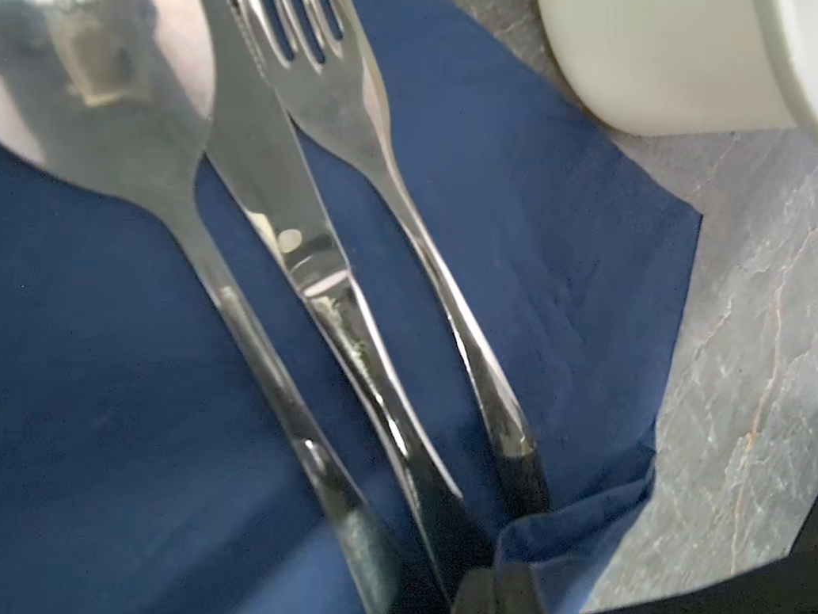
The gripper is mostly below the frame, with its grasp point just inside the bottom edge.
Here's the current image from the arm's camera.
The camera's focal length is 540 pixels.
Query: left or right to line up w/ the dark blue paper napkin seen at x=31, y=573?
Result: That's left.
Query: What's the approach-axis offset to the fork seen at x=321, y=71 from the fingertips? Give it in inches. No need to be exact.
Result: Close to 2in.
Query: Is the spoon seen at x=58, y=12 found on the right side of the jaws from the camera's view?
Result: No
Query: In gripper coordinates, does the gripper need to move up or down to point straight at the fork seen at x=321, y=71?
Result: Move the gripper up.
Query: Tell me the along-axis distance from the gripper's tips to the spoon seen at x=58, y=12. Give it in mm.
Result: 25mm from the fingertips.
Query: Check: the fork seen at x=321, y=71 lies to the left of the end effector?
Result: Yes
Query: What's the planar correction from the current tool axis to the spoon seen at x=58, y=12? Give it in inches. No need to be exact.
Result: Shift 2in to the left and 3in up.
